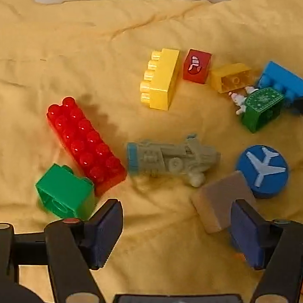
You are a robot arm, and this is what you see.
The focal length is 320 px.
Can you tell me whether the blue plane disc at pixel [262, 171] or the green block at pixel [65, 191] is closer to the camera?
The green block is the nearer one.

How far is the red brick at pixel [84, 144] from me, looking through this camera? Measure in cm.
The red brick at pixel [84, 144] sits about 21.1 cm away.

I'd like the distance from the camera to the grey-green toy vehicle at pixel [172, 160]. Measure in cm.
About 21.3 cm.

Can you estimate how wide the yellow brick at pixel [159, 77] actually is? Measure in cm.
Approximately 2.7 cm.

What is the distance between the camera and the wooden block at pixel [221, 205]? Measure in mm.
186 mm from the camera.

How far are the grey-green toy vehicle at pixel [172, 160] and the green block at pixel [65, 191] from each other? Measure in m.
roughly 0.073 m

